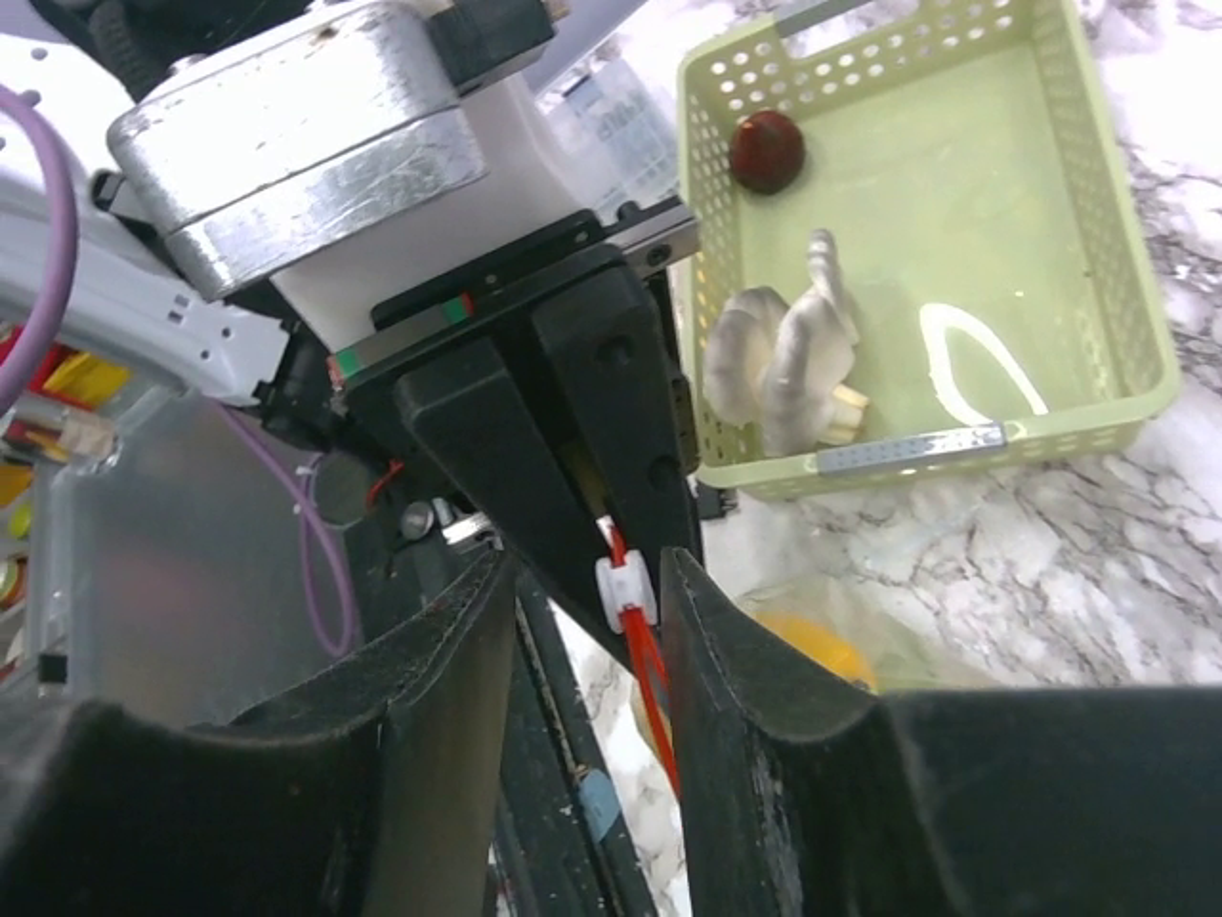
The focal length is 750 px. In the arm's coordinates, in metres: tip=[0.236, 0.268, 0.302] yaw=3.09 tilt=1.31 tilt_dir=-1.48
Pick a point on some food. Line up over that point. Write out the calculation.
Food: pixel (766, 144)
Where the gripper would land: (618, 577)
Error right in the image ≈ -0.005 m (measured in the arm's xy plane; from this camera angle, the point appears right of the landing spot)
Error up in the image ≈ 0.325 m
Image right, in the arm's axes = (cos(yaw), sin(yaw)) = (cos(3.09), sin(3.09)) = (-0.999, 0.052)
Image up, in the arm's axes = (-sin(yaw), cos(yaw)) = (-0.052, -0.999)
Move = error right × image right + error up × image up = -0.005 × (-0.999, 0.052) + 0.325 × (-0.052, -0.999) = (-0.012, -0.325) m
Goal = tip + move = (0.236, 0.268) + (-0.012, -0.325) = (0.224, -0.057) m
Length of the move = √((-0.012)² + (-0.325)²) = 0.325 m
Lined up before moving (within 0.02 m)? 0.325 ≥ 0.02, so no
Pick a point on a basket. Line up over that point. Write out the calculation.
Basket: pixel (965, 176)
Where the gripper would land: (618, 577)
Error right in the image ≈ 0.101 m
Error up in the image ≈ 0.289 m
Image right, in the arm's axes = (cos(yaw), sin(yaw)) = (cos(3.09), sin(3.09)) = (-0.999, 0.052)
Image up, in the arm's axes = (-sin(yaw), cos(yaw)) = (-0.052, -0.999)
Move = error right × image right + error up × image up = 0.101 × (-0.999, 0.052) + 0.289 × (-0.052, -0.999) = (-0.116, -0.283) m
Goal = tip + move = (0.236, 0.268) + (-0.116, -0.283) = (0.120, -0.015) m
Length of the move = √((-0.116)² + (-0.283)²) = 0.306 m
Lined up before moving (within 0.02 m)? 0.306 ≥ 0.02, so no
